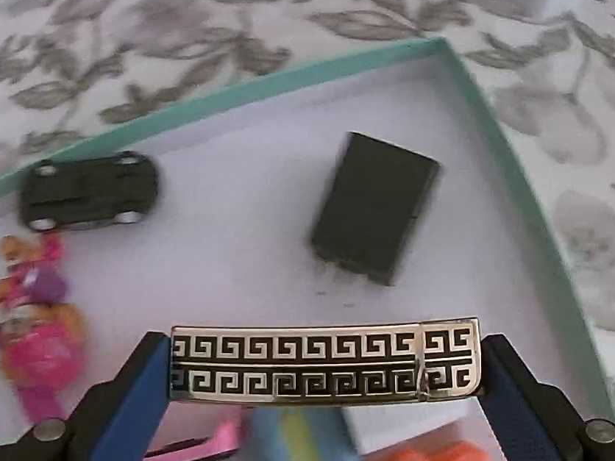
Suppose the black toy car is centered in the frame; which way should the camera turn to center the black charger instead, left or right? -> right
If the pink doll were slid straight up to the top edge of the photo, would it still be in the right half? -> no
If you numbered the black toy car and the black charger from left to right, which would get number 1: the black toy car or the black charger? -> the black toy car
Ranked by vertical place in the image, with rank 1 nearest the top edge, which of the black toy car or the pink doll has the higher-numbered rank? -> the pink doll
